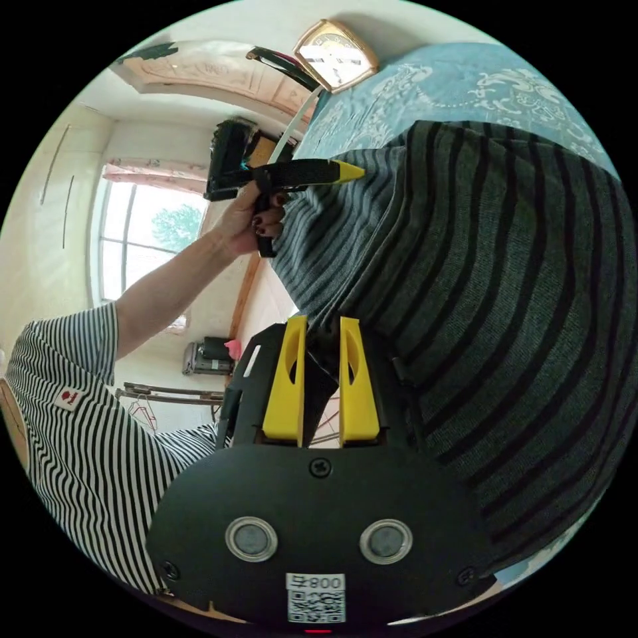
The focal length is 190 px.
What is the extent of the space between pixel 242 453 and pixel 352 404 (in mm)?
44

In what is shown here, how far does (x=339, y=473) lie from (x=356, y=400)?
31 millimetres

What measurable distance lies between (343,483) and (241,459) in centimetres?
3.0

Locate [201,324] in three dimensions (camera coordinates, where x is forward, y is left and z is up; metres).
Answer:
(3.628, 2.675, -0.018)

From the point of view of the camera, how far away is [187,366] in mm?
3432

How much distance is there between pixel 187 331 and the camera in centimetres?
357.5

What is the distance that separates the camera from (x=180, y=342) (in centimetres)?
356.6

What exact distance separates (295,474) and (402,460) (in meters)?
0.032

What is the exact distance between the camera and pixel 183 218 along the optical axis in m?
2.447

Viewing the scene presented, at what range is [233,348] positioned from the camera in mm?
3472

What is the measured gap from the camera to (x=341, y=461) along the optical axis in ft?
0.151

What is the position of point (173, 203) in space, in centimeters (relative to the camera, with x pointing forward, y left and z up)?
(218.3, 253.8, 205.2)

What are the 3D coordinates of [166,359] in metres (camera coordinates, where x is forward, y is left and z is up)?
(3.454, 3.670, -0.833)

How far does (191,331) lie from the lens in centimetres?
360.7

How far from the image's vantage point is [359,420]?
63 millimetres

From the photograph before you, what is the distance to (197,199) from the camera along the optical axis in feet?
7.604

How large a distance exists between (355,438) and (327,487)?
0.074 feet
